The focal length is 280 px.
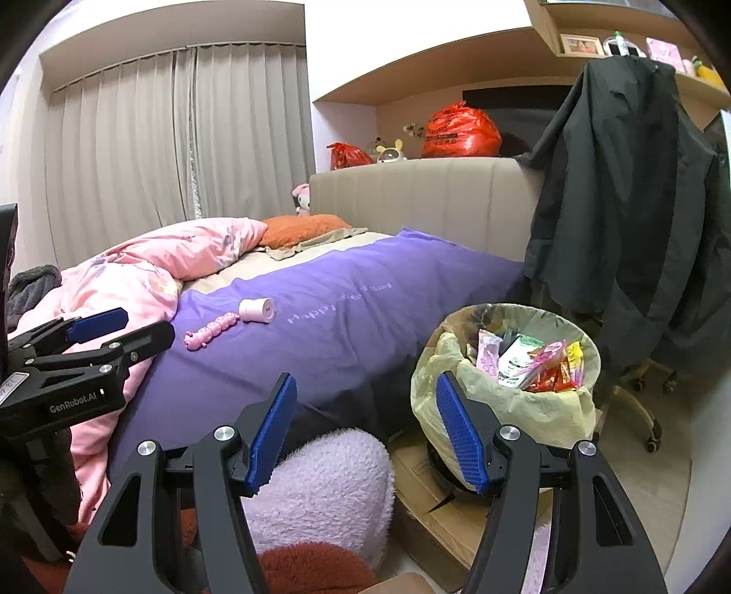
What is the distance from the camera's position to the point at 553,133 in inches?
20.35

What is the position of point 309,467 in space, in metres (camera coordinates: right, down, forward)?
(-0.073, 0.206, 0.316)

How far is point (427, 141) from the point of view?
1.054 m

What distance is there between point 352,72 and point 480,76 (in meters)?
0.703

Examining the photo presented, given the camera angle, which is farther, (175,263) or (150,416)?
(175,263)

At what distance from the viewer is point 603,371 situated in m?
0.459

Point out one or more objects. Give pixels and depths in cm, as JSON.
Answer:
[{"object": "pale yellow bag", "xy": [521, 411], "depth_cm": 23.3}, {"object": "bin", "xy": [507, 375], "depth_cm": 33.3}, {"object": "fluffy lilac cushion", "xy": [320, 494], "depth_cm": 28.6}]

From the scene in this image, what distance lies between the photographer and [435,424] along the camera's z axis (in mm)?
335

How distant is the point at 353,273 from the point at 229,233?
626 mm

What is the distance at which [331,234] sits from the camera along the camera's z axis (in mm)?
1192

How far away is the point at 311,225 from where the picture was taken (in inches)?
46.65

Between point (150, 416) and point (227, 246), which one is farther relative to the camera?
point (227, 246)

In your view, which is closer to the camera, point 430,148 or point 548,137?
point 548,137

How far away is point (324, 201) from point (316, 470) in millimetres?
1582

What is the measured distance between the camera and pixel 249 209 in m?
2.201

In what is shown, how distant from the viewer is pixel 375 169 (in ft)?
4.007

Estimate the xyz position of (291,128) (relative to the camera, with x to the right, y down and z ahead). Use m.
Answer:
(-0.688, -1.623, 2.137)

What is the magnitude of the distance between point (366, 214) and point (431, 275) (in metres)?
0.777
